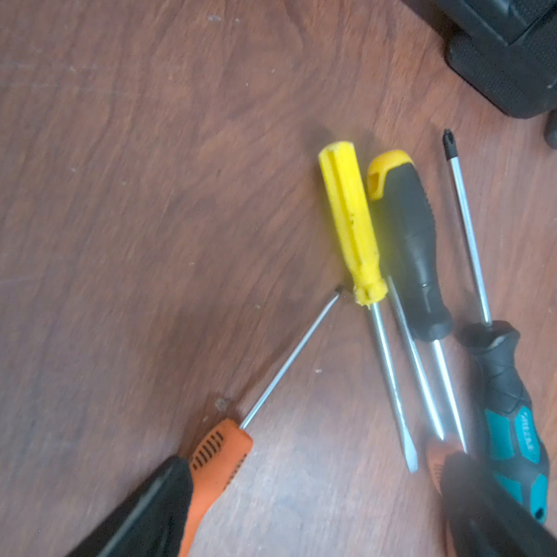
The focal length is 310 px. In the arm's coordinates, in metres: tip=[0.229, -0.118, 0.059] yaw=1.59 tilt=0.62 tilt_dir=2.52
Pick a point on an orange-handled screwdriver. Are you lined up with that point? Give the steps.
Orange-handled screwdriver: at (218, 449)
Spot straight below the gripper: (276, 405)
Error right in the image ~ -0.026 m
Error up in the image ~ -0.007 m
Image right, in the arm's axes = (cos(yaw), sin(yaw)) = (cos(1.59), sin(1.59)) = (-0.019, 1.000)
Image up, in the arm's axes = (-sin(yaw), cos(yaw)) = (-1.000, -0.019)
Move = error right * image right + error up * image up = -0.026 * (-0.019, 1.000) + (-0.007) * (-1.000, -0.019) = (0.007, -0.026) m
New position = tip + move = (0.229, -0.118) + (0.007, -0.026) = (0.236, -0.144) m
Distance to move = sqrt(0.007**2 + (-0.026)**2) = 0.027 m
Lined up (within 0.02 m)? 0.027 >= 0.02, so no
